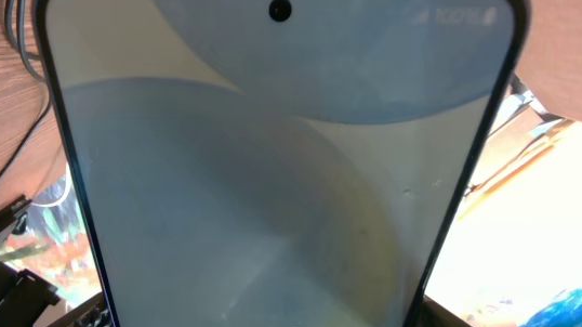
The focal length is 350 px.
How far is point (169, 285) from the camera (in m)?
0.080
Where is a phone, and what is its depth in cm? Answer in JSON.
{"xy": [258, 186], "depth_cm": 6.9}
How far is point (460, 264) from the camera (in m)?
1.080
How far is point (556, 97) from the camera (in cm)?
69.1
